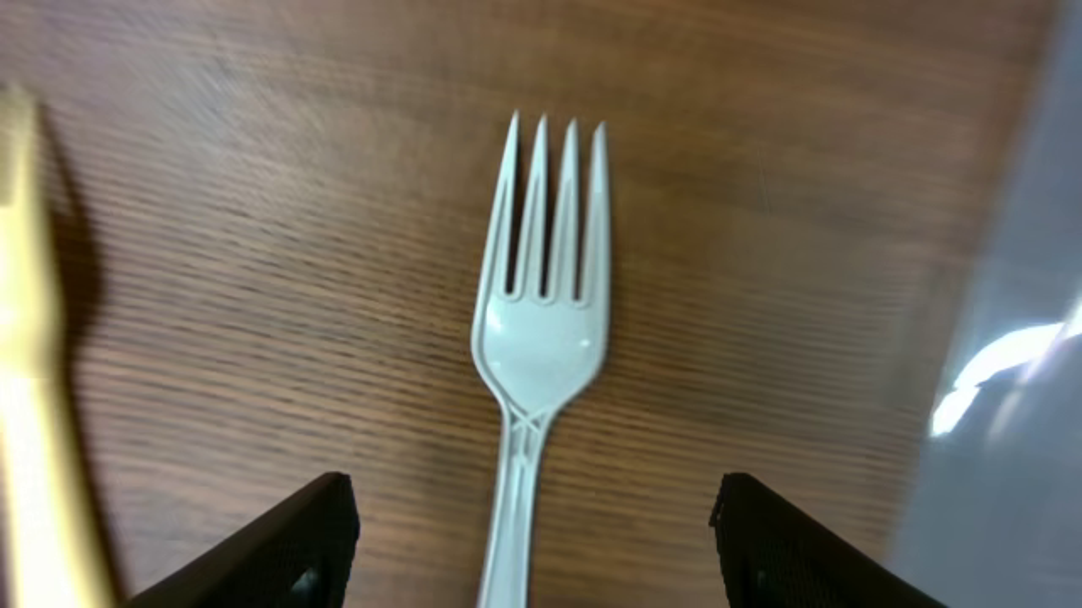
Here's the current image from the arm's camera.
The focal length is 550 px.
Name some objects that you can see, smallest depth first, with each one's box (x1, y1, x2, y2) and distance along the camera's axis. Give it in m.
- pale yellow utensil: [0, 88, 117, 608]; 0.120 m
- silver fork: [472, 113, 610, 608]; 0.121 m

